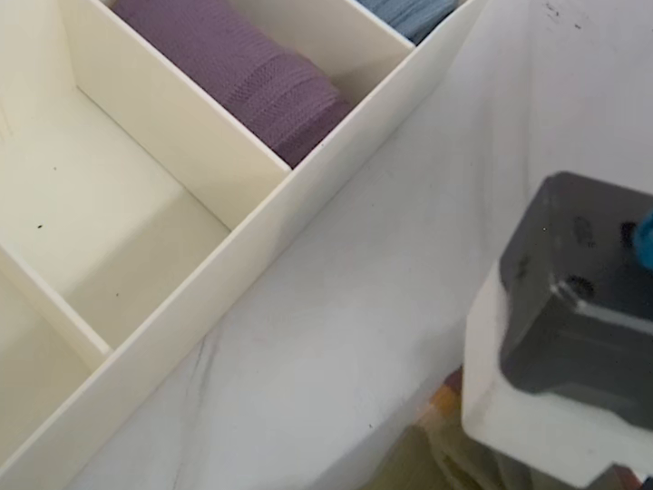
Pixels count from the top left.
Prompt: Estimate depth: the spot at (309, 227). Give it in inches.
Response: Around 10.3 inches.

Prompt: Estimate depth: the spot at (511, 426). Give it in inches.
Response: Around 4.7 inches.

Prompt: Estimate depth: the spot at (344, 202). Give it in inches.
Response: Around 10.6 inches.

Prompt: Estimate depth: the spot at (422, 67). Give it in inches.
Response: Around 9.8 inches.

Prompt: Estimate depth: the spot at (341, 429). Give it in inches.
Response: Around 9.1 inches.

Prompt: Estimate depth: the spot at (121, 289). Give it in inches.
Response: Around 9.0 inches.

